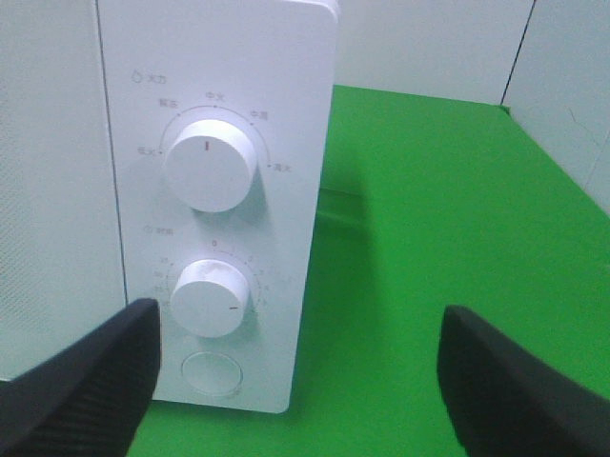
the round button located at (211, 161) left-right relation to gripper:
left
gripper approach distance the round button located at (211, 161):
3.6 in
